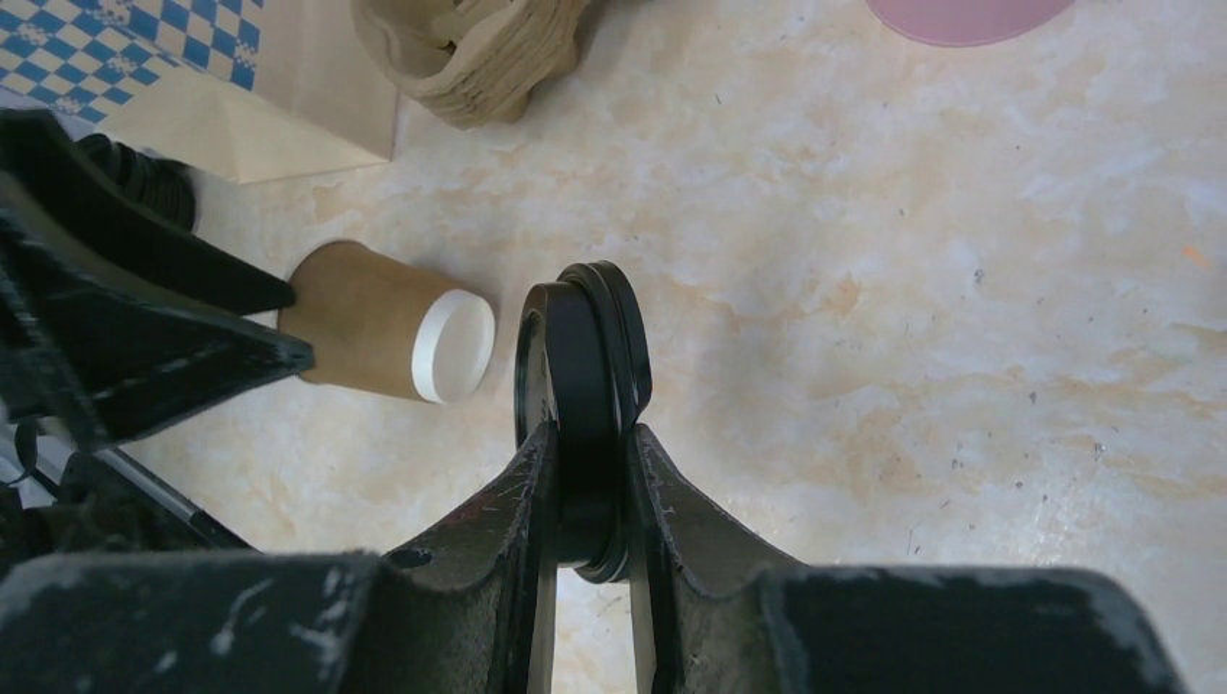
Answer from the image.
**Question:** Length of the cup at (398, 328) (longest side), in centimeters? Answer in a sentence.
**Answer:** The length of the cup at (398, 328) is about 10.3 cm.

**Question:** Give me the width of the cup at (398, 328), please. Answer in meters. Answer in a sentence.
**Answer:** Edge to edge, the cup at (398, 328) spans 0.070 m.

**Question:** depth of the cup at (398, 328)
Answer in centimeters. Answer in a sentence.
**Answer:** The cup at (398, 328) has a depth from the camera of 31.7 cm.

